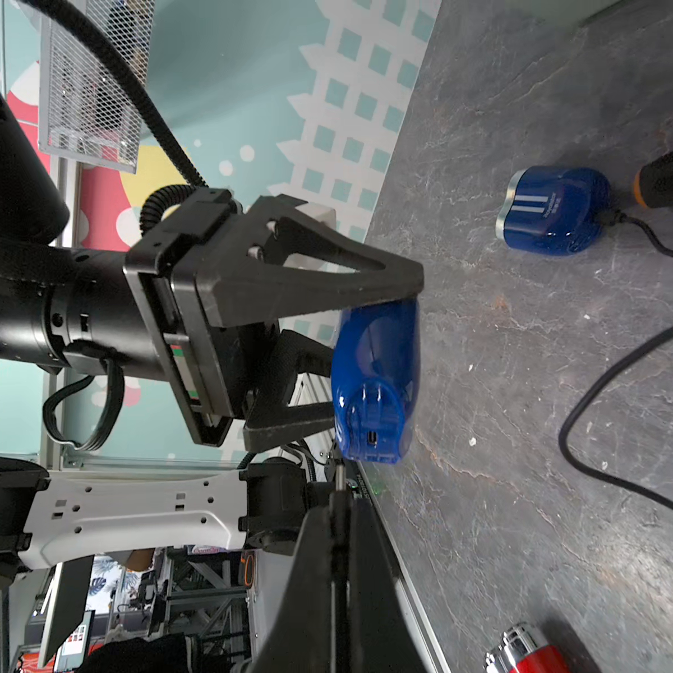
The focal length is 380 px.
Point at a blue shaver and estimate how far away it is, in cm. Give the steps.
Location: (375, 372)
Edge pixels: (331, 381), (418, 381)
Size in pixels = 418 − 331 = 87 px
Physical size ≈ 3.2 cm
Depth = focal length × physical size ÷ size in pixels = 380 × 3.2 ÷ 87 = 14.0 cm
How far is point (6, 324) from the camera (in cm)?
17.7
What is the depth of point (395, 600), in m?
0.07
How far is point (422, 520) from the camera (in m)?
0.37
